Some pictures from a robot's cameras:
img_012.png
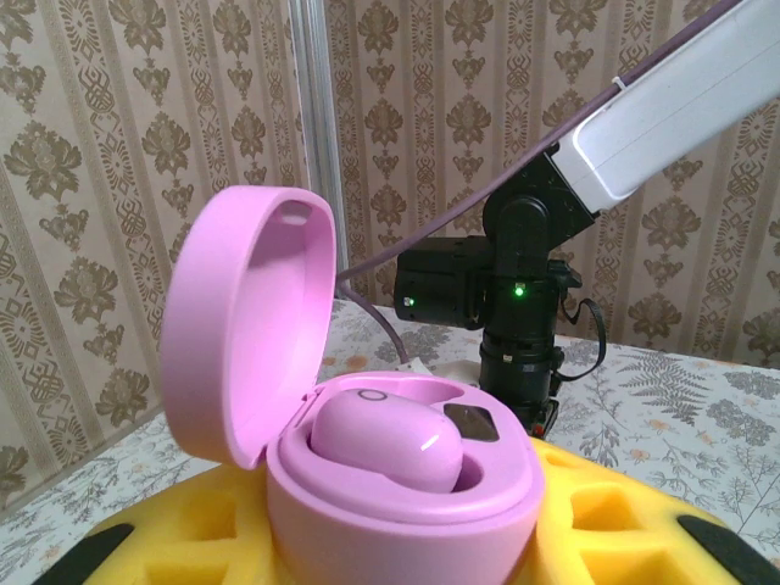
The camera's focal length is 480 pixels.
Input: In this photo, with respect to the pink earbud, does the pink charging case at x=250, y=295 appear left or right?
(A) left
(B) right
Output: A
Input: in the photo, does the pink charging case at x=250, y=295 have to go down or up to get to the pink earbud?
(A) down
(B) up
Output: A
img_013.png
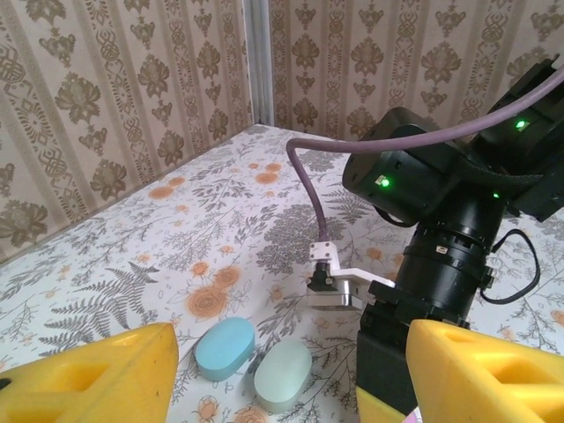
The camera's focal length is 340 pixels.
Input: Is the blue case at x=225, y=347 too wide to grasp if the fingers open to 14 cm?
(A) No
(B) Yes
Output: A
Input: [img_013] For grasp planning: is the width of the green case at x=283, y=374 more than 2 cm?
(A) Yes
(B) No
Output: A
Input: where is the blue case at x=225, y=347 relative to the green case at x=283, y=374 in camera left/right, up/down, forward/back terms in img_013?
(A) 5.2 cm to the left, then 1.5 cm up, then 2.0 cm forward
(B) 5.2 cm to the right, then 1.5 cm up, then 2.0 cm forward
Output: A
